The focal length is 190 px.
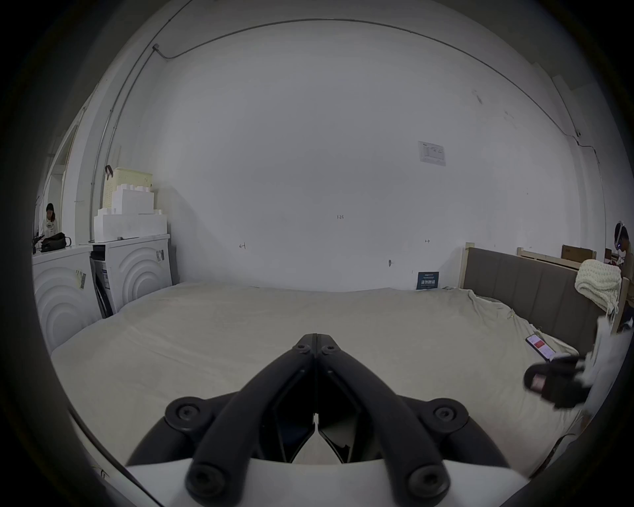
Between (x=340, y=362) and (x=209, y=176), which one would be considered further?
(x=209, y=176)

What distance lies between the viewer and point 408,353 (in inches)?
19.87

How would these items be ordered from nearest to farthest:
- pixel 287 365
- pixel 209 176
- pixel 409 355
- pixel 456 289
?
1. pixel 287 365
2. pixel 409 355
3. pixel 456 289
4. pixel 209 176

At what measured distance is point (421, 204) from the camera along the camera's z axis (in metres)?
1.10

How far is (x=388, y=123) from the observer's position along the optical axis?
103.3 cm

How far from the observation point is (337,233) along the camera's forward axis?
1.15 meters

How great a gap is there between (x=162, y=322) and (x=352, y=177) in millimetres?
1273

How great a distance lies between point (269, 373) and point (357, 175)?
1.20m

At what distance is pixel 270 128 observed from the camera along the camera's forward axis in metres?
1.07

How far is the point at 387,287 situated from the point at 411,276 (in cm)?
19.4

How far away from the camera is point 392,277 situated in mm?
1176

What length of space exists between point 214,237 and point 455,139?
1.96m

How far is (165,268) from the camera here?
1048mm

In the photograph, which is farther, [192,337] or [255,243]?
[255,243]

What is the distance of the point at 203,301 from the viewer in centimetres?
83.2

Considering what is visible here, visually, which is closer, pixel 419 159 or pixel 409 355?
pixel 409 355

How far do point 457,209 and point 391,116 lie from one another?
823 mm

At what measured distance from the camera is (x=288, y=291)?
108.9 centimetres

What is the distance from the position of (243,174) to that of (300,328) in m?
1.03

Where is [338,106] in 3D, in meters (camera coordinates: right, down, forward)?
(0.145, -1.026, 1.029)

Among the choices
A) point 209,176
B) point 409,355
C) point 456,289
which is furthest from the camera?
point 209,176

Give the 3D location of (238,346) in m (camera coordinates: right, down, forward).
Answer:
(-0.256, 0.299, 0.524)

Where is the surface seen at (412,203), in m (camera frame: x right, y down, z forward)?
(0.626, -0.337, 1.107)
